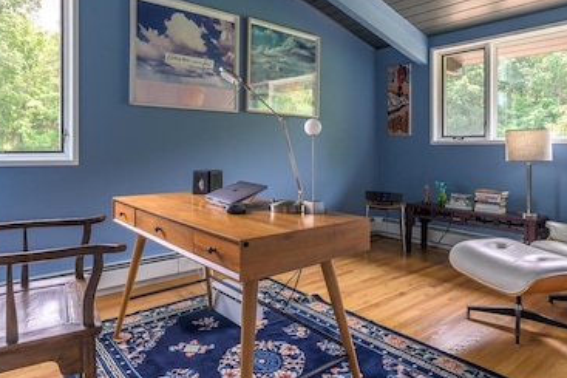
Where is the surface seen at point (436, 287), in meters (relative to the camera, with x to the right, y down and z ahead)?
(1.18, 0.74, 3.07)

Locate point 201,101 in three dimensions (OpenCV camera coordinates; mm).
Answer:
(-685, -761, 3326)

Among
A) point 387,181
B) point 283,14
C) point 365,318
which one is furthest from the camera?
point 387,181

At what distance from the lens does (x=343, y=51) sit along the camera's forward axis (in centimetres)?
436

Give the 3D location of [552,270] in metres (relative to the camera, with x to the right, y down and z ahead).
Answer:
(1.45, 0.43, 2.13)

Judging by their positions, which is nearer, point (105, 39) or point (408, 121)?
point (105, 39)

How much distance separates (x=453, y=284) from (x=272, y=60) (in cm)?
252

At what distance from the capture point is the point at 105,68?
287cm

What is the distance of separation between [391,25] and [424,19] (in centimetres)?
36

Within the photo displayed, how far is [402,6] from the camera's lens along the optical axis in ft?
11.6

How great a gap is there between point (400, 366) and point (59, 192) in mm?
2393

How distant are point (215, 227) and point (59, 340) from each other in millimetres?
556

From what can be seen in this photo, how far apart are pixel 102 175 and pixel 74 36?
3.25 ft

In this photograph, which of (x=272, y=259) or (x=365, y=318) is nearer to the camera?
(x=272, y=259)

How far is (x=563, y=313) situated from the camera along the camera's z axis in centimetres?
260

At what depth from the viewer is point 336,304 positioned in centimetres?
165

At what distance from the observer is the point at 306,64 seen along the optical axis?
4012mm

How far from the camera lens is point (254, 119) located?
3676 mm

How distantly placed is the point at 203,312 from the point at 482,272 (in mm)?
1746

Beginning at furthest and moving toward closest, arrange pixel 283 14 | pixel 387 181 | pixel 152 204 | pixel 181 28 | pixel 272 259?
pixel 387 181 > pixel 283 14 > pixel 181 28 > pixel 152 204 > pixel 272 259

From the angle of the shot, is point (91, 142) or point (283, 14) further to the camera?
point (283, 14)

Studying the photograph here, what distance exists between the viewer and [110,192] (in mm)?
2977

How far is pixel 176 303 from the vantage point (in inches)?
110
